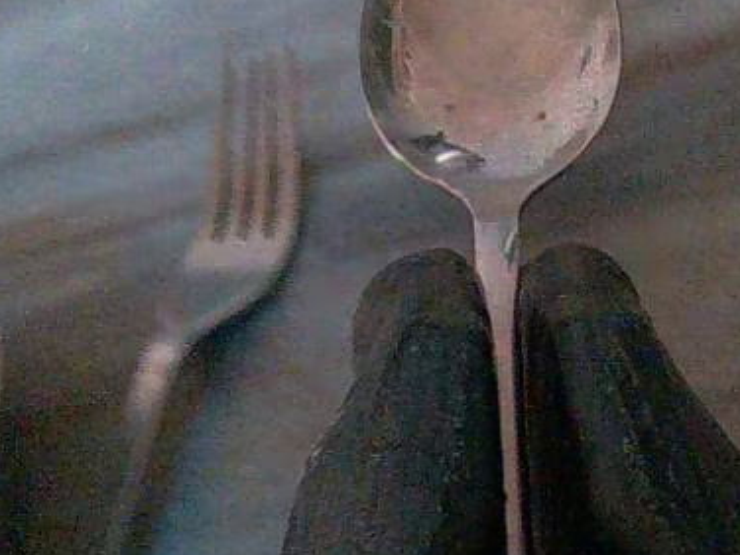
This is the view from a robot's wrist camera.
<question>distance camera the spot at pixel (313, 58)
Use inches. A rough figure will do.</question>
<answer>8</answer>
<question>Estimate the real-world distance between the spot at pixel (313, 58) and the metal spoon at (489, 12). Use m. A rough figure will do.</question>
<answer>0.08</answer>
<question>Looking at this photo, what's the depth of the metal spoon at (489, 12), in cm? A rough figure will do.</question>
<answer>12</answer>
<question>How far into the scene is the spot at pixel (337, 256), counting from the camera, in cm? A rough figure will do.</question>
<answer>15</answer>
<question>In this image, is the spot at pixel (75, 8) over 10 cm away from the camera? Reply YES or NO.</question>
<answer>YES</answer>
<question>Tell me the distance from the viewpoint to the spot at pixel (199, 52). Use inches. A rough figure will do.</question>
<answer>9</answer>
